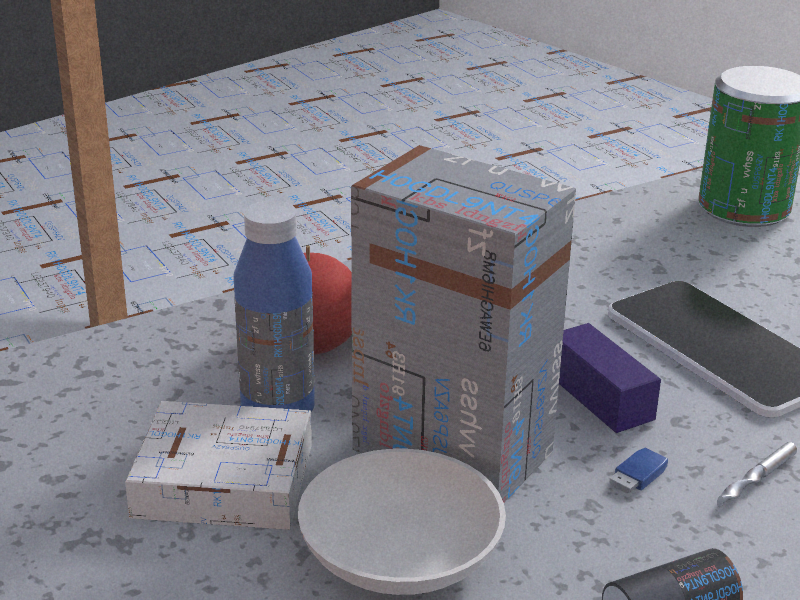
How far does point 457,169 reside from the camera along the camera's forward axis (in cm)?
70.1

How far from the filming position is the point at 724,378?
2.714ft

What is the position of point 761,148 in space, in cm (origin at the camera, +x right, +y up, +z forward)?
(27.6, 11.6, 99.5)

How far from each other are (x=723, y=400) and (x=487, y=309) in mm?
229

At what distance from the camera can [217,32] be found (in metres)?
3.83

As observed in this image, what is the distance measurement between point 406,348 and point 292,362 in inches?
3.61

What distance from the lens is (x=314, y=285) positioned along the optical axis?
82.3cm

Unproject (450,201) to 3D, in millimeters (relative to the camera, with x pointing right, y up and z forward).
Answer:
(26, 50, 667)

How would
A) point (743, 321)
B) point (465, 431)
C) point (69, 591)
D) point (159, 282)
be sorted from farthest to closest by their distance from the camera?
point (159, 282), point (743, 321), point (465, 431), point (69, 591)

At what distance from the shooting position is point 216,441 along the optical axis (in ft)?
2.40

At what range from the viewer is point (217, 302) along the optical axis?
3.011 feet

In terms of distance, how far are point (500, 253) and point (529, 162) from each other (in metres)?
2.73

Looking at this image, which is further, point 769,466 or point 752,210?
point 752,210

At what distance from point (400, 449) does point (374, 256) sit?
0.11 m

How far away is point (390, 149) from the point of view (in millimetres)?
3399

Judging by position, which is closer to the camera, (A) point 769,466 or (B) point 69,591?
(B) point 69,591

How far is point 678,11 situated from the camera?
373.5 cm
